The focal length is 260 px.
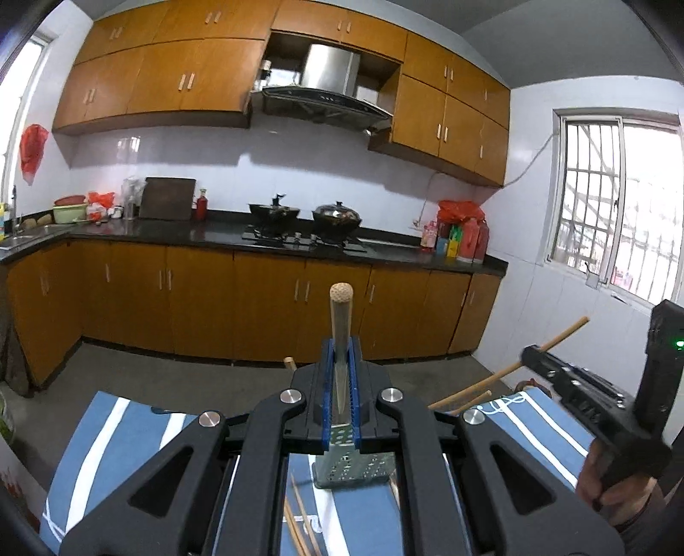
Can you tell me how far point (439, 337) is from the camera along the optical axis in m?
1.847

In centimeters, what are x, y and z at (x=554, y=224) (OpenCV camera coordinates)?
(158.4, -39.2, 145.9)

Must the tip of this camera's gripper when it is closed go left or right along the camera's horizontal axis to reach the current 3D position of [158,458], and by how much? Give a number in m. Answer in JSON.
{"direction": "left", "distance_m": 0.045}

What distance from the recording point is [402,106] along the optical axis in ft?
4.742

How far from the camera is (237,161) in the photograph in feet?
5.318

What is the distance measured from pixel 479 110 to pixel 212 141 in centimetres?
203.7

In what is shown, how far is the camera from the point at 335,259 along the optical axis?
1.434m

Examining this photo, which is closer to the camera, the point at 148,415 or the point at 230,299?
the point at 148,415

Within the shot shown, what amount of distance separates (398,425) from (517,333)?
83.08 inches

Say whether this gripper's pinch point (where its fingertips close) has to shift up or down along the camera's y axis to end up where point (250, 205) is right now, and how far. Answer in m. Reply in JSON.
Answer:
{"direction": "up", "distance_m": 0.463}

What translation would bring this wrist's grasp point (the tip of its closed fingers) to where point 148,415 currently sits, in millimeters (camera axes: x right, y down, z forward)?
(-366, 228, 221)

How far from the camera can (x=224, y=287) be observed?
1.304 m

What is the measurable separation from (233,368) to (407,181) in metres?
1.882

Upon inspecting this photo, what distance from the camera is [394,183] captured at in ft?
6.510

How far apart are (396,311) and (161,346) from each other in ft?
4.924

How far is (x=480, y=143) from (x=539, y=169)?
522 mm

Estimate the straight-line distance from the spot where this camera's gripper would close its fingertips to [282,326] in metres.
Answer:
1.406

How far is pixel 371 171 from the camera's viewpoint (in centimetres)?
190.5

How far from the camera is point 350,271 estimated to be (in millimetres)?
1480

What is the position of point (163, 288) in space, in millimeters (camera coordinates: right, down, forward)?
(-965, 57, 1198)

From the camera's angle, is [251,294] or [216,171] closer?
[251,294]

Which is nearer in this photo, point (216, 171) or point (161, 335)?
point (161, 335)

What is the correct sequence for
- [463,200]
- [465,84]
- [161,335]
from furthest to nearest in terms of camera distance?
[463,200], [465,84], [161,335]

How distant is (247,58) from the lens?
109.0 cm

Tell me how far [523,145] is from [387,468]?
93.01 inches

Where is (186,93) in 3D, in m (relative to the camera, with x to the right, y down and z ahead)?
(-0.907, -1.077, 1.062)

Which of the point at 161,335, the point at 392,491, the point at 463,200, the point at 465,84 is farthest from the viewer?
the point at 463,200
